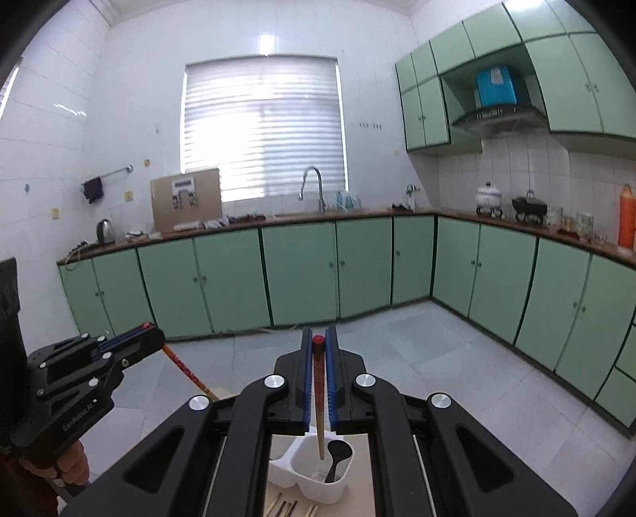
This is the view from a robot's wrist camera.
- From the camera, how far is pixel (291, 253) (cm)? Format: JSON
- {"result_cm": 157.4}
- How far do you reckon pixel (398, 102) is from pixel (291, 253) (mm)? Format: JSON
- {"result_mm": 1965}
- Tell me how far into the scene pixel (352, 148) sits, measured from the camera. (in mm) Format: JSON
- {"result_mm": 2030}
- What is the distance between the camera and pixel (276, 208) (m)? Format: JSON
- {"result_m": 2.013}
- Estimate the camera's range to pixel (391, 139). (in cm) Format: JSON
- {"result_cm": 209.3}
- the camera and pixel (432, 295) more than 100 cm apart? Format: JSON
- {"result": true}
